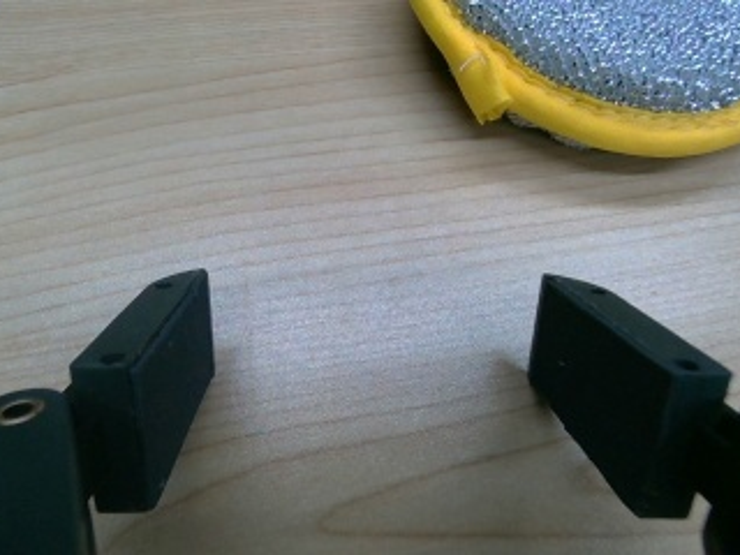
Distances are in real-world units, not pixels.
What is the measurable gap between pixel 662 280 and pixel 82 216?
144mm

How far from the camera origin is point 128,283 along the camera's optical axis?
11.3cm

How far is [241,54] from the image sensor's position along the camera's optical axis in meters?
0.154

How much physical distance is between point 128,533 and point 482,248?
0.322 ft

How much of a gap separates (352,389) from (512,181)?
72mm

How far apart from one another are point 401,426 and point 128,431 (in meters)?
0.057

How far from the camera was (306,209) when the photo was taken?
0.128 metres

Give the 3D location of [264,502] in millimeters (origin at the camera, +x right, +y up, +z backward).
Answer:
(-20, -43, -95)

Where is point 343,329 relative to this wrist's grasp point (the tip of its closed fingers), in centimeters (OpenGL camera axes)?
(-0.6, -0.4, 0.1)

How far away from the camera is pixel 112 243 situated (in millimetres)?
118

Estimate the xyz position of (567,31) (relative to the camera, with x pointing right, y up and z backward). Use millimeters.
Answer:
(47, 59, -125)

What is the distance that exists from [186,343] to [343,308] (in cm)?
4.5

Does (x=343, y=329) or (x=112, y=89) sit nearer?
(x=343, y=329)

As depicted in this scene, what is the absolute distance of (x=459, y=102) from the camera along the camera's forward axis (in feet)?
0.495

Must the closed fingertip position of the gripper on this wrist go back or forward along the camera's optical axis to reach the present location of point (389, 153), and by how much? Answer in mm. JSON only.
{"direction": "forward", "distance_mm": 25}

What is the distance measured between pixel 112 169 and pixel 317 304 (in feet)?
0.222

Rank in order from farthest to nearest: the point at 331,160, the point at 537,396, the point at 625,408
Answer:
1. the point at 331,160
2. the point at 537,396
3. the point at 625,408

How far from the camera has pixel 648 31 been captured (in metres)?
0.126

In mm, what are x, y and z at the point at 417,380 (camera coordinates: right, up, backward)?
(10, -22, -109)

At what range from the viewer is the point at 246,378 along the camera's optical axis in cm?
10.6

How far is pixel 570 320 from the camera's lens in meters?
0.085

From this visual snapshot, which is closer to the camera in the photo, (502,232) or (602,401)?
(602,401)

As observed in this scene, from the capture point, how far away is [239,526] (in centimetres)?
9.2

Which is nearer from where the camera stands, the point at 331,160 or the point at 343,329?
the point at 343,329

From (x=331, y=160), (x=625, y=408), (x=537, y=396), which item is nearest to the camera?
(x=625, y=408)

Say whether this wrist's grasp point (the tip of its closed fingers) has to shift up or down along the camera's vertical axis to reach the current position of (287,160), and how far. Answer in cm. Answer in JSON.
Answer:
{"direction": "up", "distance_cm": 3.9}

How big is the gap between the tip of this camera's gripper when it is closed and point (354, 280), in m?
0.009
